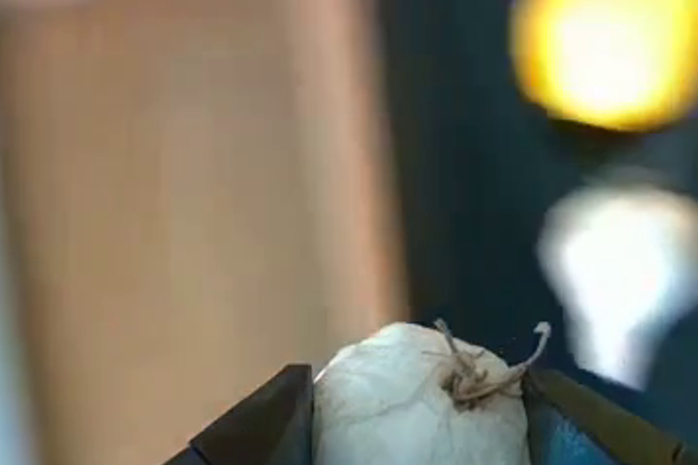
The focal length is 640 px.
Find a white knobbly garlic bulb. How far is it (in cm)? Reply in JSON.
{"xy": [630, 242], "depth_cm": 18.2}
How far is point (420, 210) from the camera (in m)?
0.232
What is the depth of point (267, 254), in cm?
25.2
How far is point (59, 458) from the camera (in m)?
0.286
